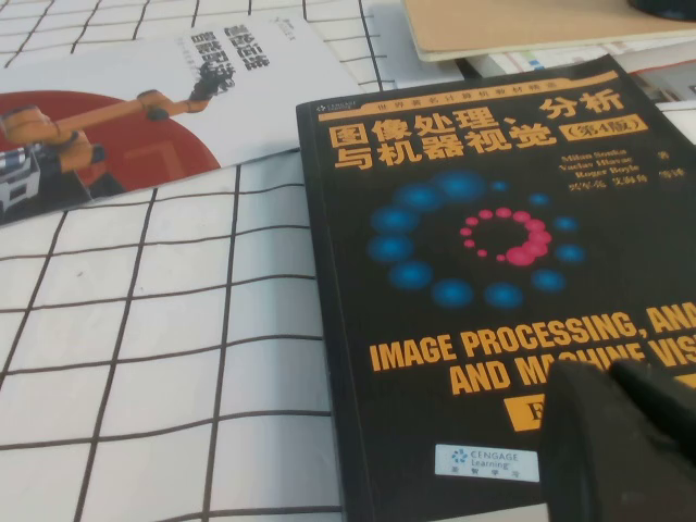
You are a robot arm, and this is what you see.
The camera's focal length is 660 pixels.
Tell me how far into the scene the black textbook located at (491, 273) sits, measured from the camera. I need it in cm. I'd estimate 26.5 cm.
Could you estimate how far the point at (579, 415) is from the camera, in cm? About 8.9 cm.
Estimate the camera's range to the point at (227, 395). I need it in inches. It's roughly 10.6 in from the lens.
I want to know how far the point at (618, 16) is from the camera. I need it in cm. 44.4 cm from the camera.
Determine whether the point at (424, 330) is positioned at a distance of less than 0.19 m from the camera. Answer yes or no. No
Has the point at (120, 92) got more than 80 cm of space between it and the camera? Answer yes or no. No
